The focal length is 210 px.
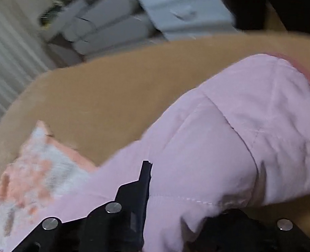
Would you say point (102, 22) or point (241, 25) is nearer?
point (241, 25)

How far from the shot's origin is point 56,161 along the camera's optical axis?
297 mm

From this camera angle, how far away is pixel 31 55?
217.3 cm

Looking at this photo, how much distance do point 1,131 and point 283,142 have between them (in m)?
1.21

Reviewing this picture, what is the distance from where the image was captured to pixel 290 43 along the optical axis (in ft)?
0.60

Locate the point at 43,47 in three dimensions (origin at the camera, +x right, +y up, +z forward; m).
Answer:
(-1.447, 0.984, 2.260)

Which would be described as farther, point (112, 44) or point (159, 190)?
point (112, 44)

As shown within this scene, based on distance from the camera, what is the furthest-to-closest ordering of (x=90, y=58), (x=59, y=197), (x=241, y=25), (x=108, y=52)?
(x=90, y=58) → (x=108, y=52) → (x=241, y=25) → (x=59, y=197)

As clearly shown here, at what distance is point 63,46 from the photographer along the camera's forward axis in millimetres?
2421

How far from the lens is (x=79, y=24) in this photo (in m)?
1.54

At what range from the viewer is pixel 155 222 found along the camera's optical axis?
0.07m

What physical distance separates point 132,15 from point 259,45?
113.9 cm

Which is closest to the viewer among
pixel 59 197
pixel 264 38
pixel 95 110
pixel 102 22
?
pixel 264 38

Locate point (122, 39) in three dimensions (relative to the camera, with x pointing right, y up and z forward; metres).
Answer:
(-0.243, 0.612, 1.384)

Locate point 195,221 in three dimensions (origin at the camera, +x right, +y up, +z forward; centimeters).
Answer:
(1.5, -3.6, 7.2)

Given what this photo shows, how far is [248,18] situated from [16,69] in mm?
2533

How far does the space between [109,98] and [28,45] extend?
2.52m

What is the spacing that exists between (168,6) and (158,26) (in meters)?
0.18

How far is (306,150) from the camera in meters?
0.08

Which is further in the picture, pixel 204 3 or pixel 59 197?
pixel 204 3

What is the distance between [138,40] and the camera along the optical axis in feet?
4.25

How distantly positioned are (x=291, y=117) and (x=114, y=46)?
159.4 centimetres

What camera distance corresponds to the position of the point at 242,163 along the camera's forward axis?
80 millimetres
